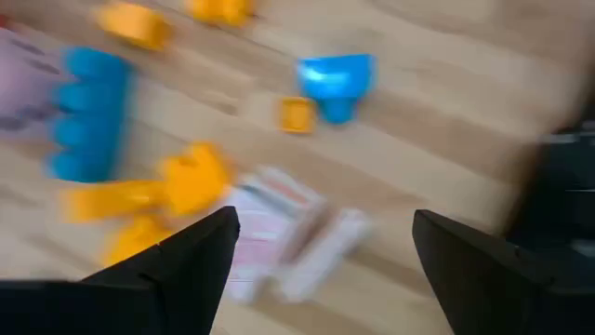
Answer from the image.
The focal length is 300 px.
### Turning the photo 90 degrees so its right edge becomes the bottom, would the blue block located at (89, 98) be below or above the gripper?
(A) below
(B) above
B

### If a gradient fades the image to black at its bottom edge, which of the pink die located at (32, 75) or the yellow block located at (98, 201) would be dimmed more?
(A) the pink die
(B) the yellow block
B

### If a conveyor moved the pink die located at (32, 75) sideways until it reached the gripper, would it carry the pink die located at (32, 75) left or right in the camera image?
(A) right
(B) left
A

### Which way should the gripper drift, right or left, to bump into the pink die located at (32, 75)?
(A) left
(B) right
A

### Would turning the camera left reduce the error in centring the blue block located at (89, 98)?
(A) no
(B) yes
B

